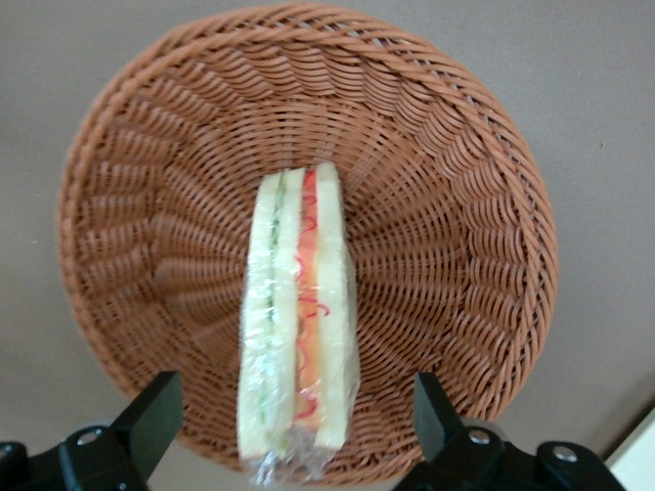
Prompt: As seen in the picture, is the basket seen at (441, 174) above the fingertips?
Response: Yes

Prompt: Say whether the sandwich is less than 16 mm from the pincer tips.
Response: No

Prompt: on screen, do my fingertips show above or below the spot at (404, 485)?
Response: Above

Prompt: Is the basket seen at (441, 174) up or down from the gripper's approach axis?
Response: Up

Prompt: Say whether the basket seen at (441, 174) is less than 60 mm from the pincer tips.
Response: No

